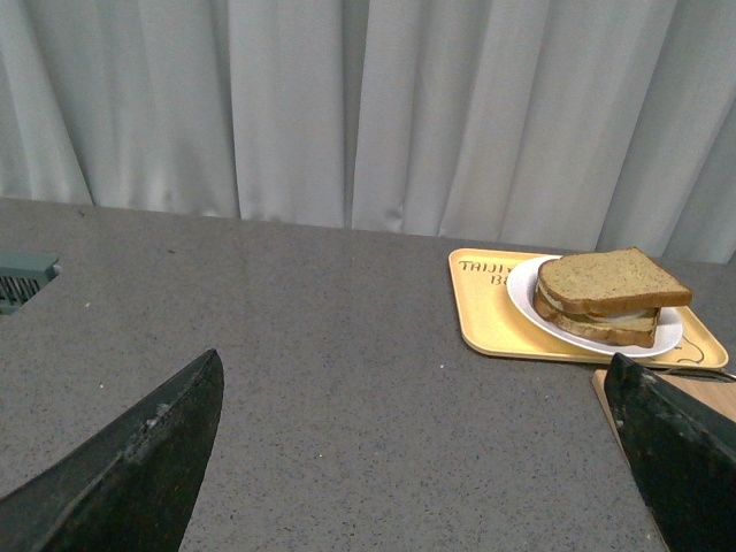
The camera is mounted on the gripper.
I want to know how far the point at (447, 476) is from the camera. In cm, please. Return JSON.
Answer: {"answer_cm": 38.0}
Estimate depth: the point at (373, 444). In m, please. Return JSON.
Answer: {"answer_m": 0.405}
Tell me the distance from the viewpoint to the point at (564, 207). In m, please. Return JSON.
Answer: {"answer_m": 0.707}
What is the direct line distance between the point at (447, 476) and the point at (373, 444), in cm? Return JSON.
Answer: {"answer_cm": 6.9}
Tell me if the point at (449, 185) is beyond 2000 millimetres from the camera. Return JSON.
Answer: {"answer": false}
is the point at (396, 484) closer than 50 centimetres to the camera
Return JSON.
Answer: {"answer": true}
